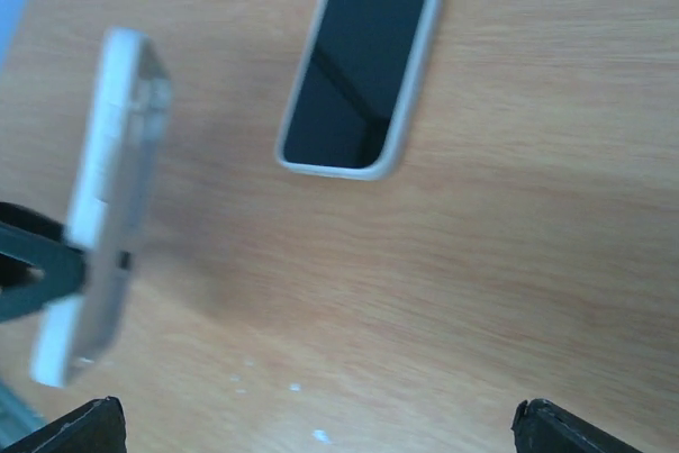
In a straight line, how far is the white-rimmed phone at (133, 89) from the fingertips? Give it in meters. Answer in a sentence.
Right now, the white-rimmed phone at (133, 89) is 0.152 meters from the gripper tips.
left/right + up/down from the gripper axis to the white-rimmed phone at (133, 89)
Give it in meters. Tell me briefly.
You'd move 0.075 meters left and 0.059 meters up.
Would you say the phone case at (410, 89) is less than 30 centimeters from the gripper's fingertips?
Yep.
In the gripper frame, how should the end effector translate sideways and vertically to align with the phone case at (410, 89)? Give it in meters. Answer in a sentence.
It's 0.047 meters right and 0.055 meters up in the gripper's frame.
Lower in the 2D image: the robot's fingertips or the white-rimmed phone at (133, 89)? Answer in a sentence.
In the 2D image, the robot's fingertips appear lower than the white-rimmed phone at (133, 89).
